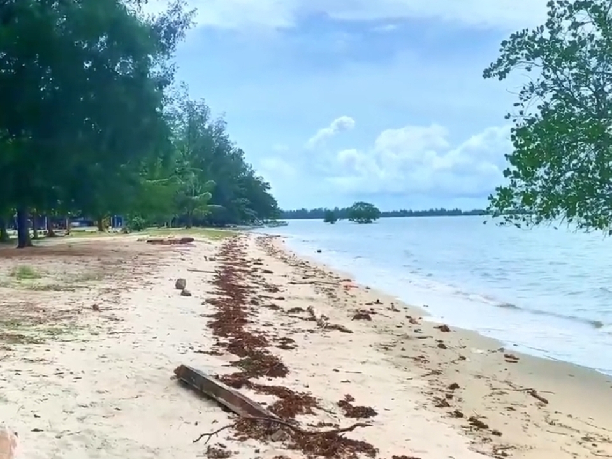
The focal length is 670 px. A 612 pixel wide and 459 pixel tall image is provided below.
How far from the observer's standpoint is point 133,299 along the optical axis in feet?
37.7

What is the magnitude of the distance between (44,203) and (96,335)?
1478 cm

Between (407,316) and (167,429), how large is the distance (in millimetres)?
9742

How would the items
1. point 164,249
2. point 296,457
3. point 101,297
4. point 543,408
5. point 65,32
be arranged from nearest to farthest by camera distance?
point 296,457, point 543,408, point 101,297, point 65,32, point 164,249

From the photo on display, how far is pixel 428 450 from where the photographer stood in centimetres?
516

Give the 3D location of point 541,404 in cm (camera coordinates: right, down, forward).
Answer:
(252, 187, 725)

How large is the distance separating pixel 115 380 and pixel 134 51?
17695mm

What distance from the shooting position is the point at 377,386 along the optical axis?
7207mm

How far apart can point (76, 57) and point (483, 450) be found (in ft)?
61.4

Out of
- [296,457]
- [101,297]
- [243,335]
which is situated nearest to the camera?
[296,457]

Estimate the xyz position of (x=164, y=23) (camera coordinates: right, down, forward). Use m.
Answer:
(-5.43, -7.92, 25.73)

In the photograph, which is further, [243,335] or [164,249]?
[164,249]

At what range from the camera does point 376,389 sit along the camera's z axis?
7015 mm

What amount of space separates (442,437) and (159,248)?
24.4 m

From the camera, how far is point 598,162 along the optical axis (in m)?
9.49

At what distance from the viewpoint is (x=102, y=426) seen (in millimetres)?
4819

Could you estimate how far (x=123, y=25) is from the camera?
69.8 ft

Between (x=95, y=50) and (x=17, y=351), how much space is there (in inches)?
655

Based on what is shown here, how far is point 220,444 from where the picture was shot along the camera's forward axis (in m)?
4.70

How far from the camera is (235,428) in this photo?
5.00 metres

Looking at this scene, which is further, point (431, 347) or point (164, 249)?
point (164, 249)

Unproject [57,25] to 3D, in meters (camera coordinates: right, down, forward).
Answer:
(-7.58, -6.23, 20.35)
